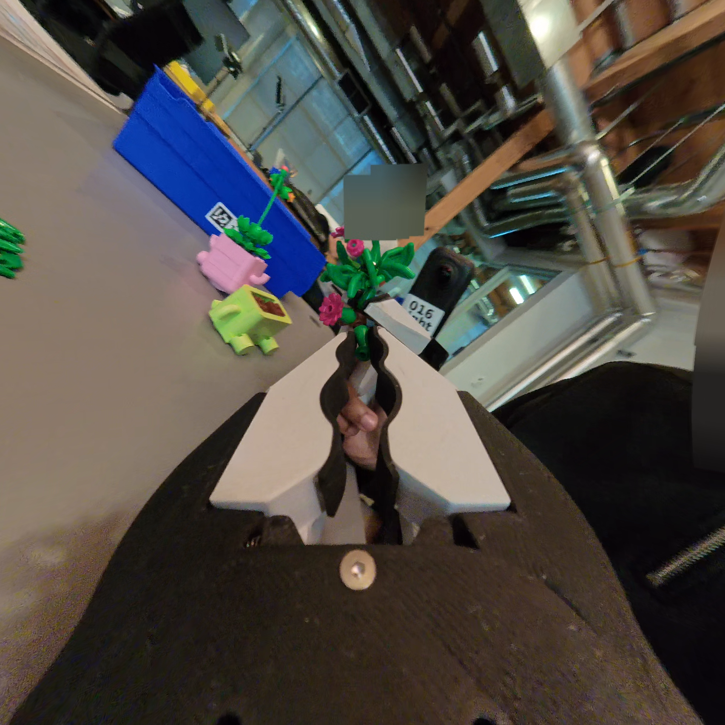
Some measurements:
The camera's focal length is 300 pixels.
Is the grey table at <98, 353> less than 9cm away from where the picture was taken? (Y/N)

N

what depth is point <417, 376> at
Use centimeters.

Looks like 10.2cm.

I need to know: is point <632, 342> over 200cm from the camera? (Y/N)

Y

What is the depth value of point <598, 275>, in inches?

107.1in, roughly.

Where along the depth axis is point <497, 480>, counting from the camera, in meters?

The depth is 0.069m.

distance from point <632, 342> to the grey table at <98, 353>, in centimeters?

Close to 359.2cm.

